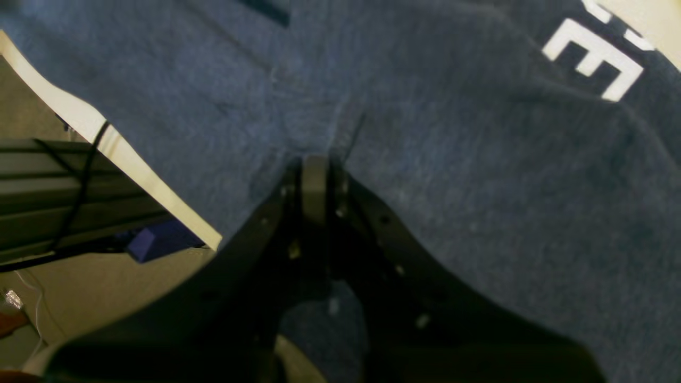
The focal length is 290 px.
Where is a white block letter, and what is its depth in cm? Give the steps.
Pixel: (596, 58)
Edges: (582, 74), (606, 41)
Span in pixels = sqrt((606 - 582)^2 + (74 - 41)^2) = 41 px
Actual span ≈ 1.5 cm
Depth = focal length * actual span / span in pixels = 290 * 1.5 / 41 = 10.6 cm
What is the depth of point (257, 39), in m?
0.148
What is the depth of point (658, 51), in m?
0.106
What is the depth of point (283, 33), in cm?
14.3
